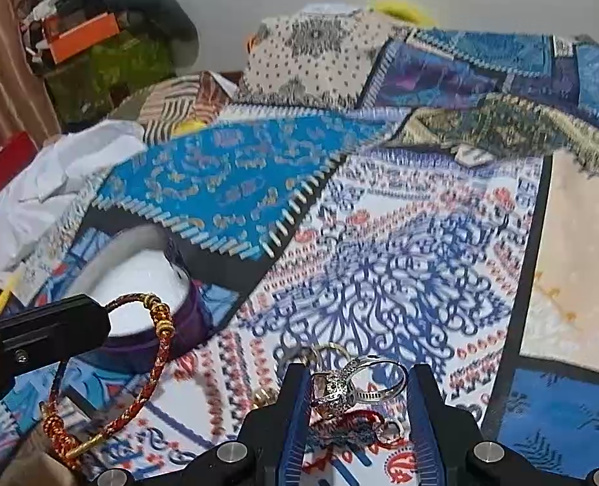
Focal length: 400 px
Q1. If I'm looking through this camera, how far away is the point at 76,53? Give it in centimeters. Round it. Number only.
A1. 123

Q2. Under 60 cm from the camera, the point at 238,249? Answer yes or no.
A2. Yes.

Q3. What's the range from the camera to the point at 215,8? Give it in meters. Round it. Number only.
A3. 1.46

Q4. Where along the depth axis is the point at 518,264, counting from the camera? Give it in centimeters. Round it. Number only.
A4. 18

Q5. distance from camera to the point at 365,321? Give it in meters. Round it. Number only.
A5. 0.17

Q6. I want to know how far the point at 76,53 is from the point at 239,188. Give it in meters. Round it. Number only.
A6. 1.40

